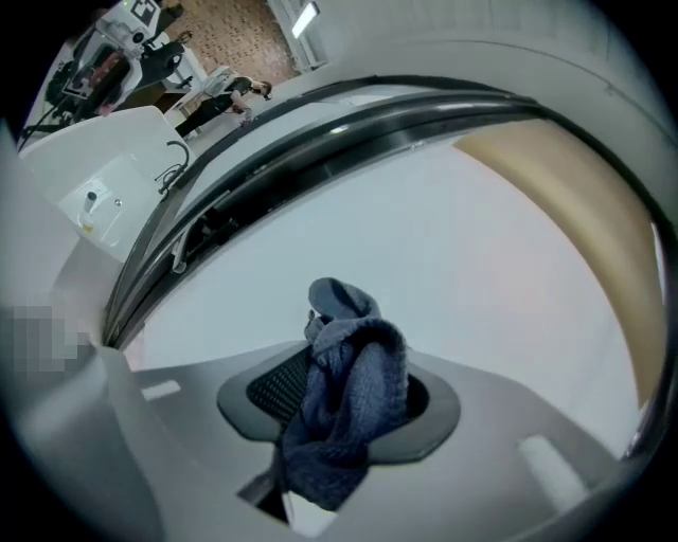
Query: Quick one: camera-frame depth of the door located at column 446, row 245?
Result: 13.2 centimeters
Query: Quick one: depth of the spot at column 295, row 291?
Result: 15.9 centimeters
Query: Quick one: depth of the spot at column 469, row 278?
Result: 11.2 centimeters
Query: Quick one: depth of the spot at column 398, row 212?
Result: 16.6 centimeters
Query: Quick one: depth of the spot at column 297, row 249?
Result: 18.6 centimeters
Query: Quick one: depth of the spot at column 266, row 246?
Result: 20.7 centimeters
